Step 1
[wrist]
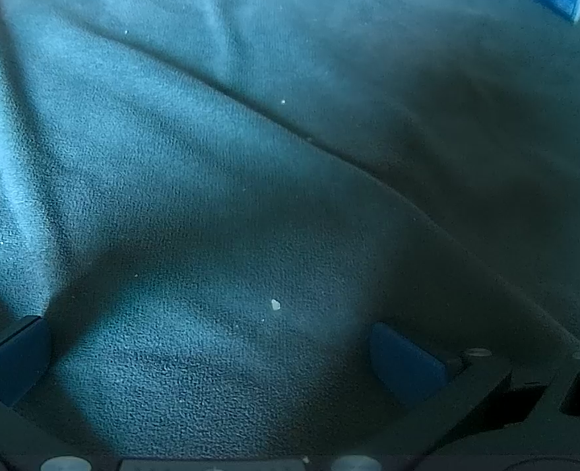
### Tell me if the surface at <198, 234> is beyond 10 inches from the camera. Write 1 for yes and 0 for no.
0

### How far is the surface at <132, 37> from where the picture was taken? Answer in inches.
8.1 inches

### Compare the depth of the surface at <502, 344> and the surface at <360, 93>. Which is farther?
the surface at <360, 93>

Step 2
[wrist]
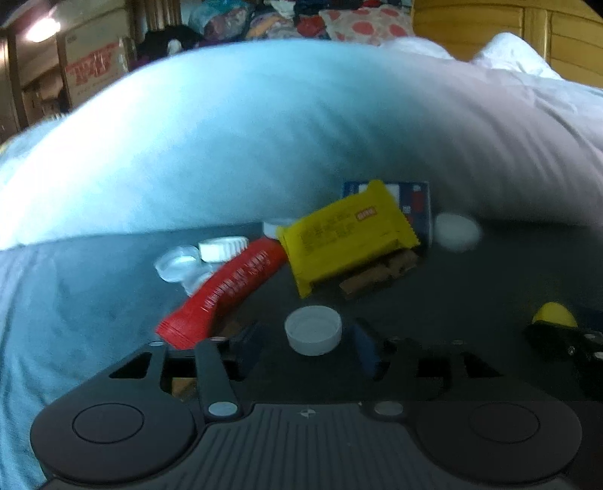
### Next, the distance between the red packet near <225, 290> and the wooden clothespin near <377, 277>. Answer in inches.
4.6 inches

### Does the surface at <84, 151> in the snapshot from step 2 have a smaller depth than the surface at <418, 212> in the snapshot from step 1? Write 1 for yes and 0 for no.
0

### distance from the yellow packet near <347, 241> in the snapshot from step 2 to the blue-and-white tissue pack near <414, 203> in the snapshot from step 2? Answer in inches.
2.8 inches

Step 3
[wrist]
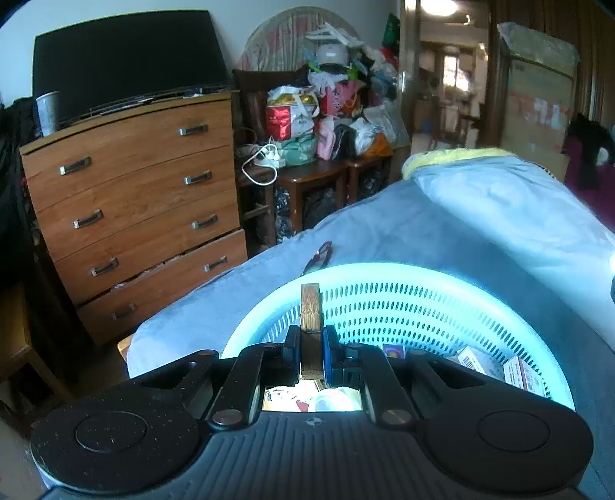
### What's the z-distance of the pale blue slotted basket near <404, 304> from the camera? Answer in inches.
14.9 inches

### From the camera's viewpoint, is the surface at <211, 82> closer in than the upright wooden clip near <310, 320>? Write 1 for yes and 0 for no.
0

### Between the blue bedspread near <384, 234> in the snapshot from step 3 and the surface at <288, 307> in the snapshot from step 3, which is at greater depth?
the blue bedspread near <384, 234> in the snapshot from step 3

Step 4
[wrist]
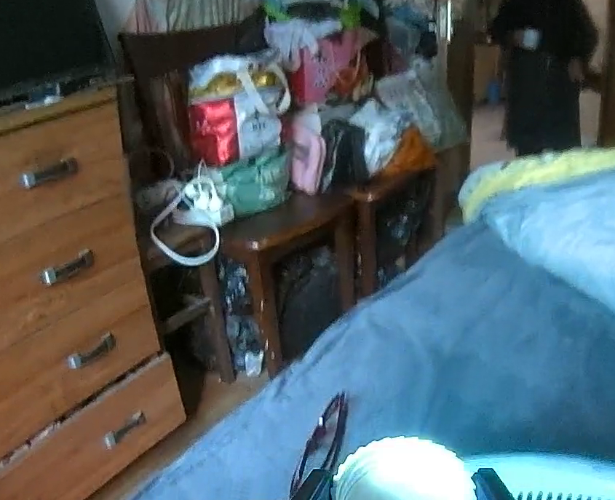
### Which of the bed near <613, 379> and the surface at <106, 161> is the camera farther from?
the surface at <106, 161>

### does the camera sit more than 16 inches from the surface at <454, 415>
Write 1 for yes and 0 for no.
1

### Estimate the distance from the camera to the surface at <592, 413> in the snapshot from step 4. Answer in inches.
20.5 inches

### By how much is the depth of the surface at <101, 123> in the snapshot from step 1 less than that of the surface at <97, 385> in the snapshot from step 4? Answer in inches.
36.6 inches

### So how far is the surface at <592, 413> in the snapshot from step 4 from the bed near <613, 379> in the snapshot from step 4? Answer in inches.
3.3 inches

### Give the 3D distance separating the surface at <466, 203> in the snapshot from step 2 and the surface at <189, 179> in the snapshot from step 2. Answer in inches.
10.3 inches

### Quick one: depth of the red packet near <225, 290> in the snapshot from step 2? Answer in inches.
8.4 inches

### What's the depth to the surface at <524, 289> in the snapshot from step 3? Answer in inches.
20.8 inches

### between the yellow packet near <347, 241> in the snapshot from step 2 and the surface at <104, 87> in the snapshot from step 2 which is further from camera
the surface at <104, 87> in the snapshot from step 2

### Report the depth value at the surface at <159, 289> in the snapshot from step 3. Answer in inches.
41.3 inches

